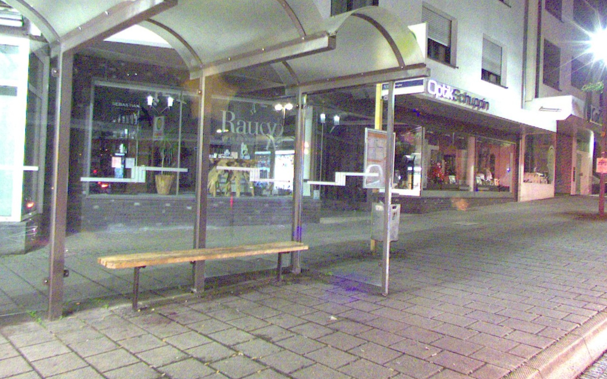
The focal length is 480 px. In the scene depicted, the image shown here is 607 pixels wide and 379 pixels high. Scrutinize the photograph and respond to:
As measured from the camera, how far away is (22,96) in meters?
7.39

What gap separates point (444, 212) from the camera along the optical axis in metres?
14.4

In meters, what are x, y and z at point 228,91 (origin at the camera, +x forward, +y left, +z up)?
(9.68, 1.57, 1.96)

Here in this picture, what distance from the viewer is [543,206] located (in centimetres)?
1721

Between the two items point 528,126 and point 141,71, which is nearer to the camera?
point 141,71

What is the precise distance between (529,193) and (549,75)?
482 centimetres

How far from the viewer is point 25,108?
7439mm

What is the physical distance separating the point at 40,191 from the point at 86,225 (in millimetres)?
1135

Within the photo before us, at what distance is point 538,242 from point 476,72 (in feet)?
28.8

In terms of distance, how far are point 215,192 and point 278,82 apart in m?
2.65

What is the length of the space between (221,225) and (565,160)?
21.2 m

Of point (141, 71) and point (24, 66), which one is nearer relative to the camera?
point (24, 66)

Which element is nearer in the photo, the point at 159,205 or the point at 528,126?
the point at 159,205

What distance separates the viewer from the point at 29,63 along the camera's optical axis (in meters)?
7.41

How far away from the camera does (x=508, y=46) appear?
18.4 meters

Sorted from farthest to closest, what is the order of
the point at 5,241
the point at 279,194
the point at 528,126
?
the point at 528,126 → the point at 279,194 → the point at 5,241

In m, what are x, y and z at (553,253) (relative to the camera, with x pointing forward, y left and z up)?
(7.95, -3.84, -0.95)

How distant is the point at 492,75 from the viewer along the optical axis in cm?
1839

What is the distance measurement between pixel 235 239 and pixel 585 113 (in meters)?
16.7

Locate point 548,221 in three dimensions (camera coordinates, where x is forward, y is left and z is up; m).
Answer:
(12.71, -6.04, -0.74)

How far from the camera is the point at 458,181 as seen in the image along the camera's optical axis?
16411 millimetres

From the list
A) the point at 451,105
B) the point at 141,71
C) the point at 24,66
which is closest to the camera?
the point at 24,66

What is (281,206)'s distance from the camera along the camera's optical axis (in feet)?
34.4
